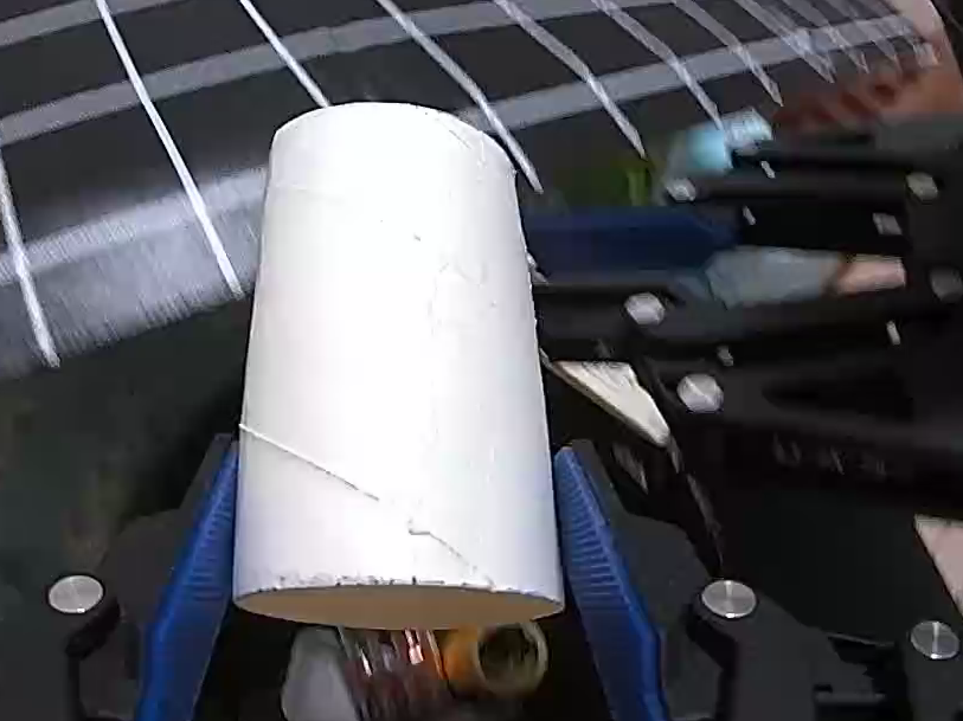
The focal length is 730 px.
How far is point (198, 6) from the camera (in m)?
0.235
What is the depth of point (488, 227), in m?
0.133
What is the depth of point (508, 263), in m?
0.132
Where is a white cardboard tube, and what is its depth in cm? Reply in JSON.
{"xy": [392, 448], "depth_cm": 10.5}
